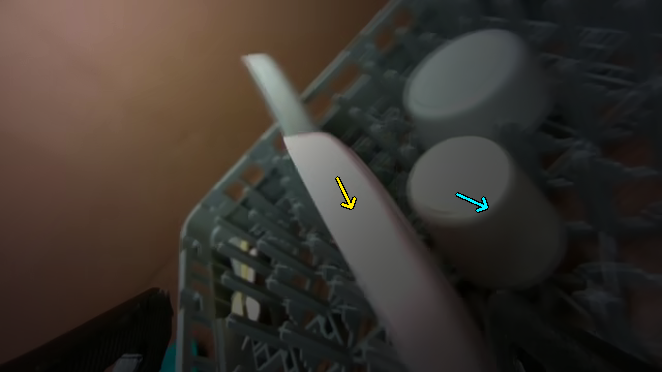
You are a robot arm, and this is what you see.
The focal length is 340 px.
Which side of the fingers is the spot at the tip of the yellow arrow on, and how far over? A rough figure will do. 12 mm right to line up with the spot at the tip of the yellow arrow.
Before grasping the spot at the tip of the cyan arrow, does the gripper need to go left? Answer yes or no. No.
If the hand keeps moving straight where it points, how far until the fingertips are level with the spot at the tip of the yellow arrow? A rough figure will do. Estimated 81 mm.
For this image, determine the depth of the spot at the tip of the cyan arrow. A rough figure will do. 165 mm from the camera.
